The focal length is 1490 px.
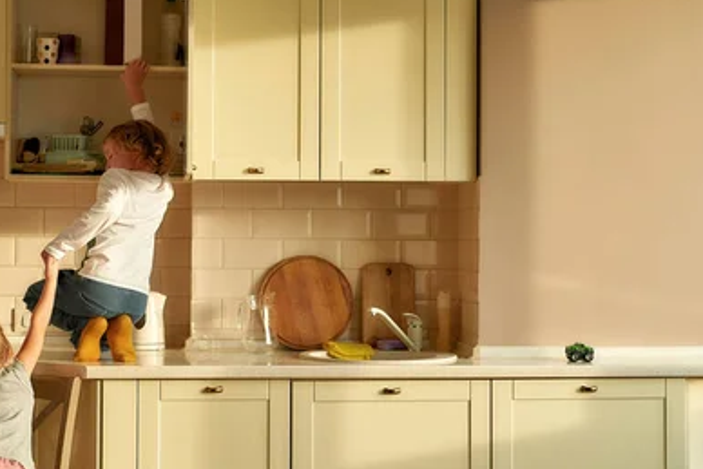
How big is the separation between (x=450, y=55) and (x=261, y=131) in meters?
0.67

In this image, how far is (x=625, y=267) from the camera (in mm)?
4901

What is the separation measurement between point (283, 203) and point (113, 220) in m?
0.78

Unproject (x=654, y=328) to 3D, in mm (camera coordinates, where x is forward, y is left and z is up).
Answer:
(4909, -992, -307)

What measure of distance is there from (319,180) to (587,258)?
91 centimetres

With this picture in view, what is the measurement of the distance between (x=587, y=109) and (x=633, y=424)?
3.37ft

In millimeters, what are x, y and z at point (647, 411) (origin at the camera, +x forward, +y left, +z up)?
(4702, -926, -555)

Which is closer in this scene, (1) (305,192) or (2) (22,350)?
(2) (22,350)

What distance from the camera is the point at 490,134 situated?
4.88 m

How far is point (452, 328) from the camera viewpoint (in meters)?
5.21

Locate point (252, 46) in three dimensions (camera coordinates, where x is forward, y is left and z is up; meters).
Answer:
(4.87, 0.32, 0.62)

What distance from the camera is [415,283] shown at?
528 cm

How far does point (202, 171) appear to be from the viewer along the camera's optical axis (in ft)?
15.9

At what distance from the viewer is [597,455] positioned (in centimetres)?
469

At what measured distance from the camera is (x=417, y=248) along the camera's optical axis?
17.4 feet

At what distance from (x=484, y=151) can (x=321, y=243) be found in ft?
2.37

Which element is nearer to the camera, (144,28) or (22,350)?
(22,350)

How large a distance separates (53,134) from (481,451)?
6.05ft

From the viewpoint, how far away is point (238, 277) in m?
5.18

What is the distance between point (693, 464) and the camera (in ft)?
16.0
